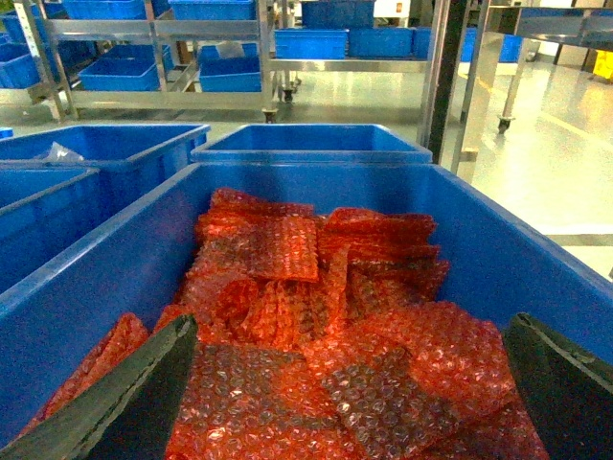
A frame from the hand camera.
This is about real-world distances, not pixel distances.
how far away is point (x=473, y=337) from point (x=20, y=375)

28.0cm

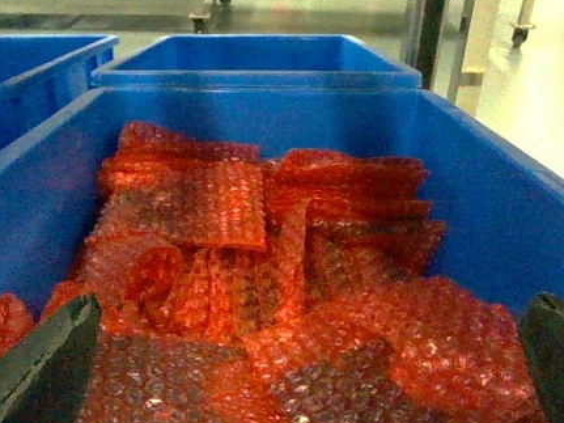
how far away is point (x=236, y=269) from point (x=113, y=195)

14.7cm

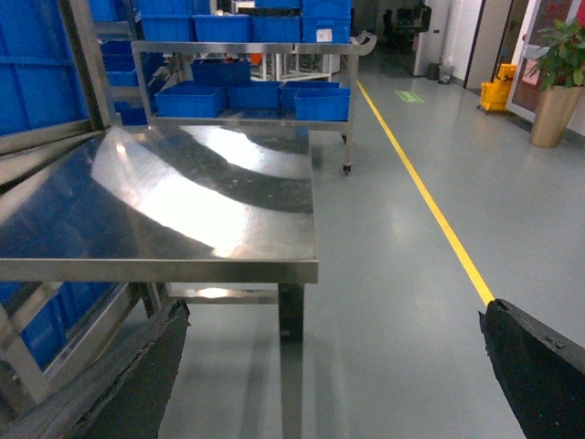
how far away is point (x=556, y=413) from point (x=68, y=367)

107.8cm

